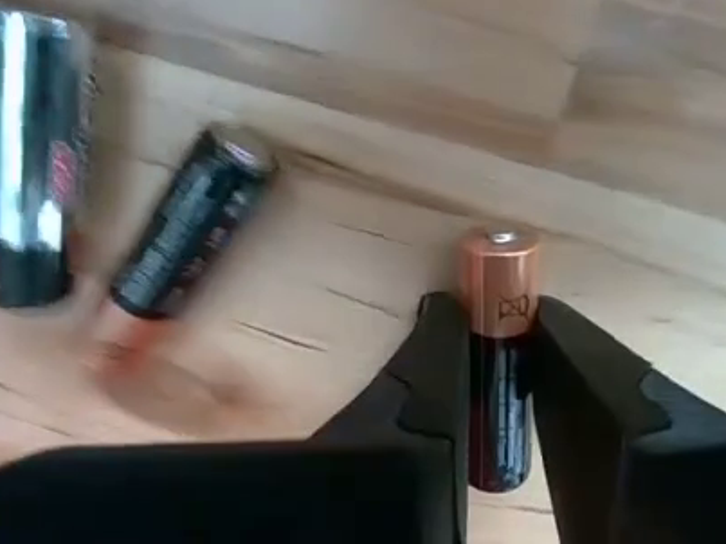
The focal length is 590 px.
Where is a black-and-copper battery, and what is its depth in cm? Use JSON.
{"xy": [499, 247], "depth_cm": 9.2}
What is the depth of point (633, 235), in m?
0.098
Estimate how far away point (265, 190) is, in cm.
9.2
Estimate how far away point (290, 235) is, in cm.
9.7
